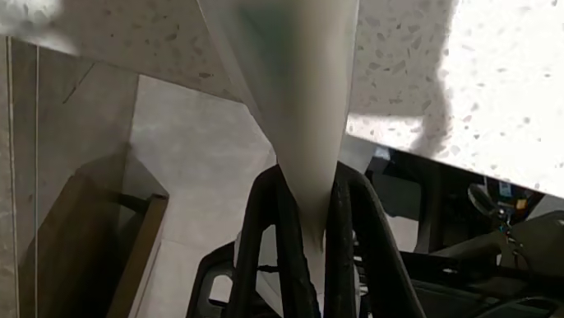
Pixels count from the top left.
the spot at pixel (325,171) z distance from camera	11 cm
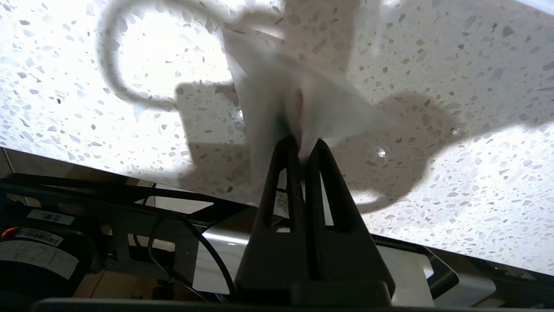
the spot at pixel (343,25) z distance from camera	11 cm
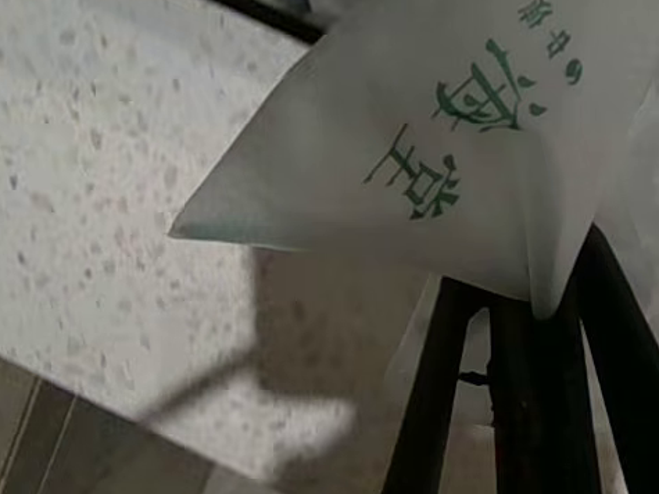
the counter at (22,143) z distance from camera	25 cm
